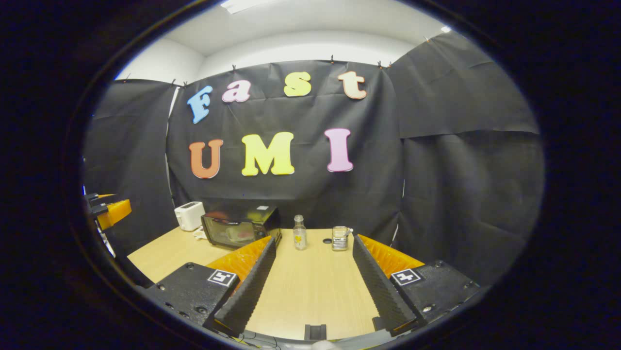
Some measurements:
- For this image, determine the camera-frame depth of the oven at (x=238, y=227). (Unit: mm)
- 579 millimetres
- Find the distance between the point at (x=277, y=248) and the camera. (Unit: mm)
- 665 millimetres
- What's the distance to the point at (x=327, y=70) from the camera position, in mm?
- 888 millimetres
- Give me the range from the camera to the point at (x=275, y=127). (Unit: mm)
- 934 millimetres
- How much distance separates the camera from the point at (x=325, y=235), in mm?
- 777 millimetres
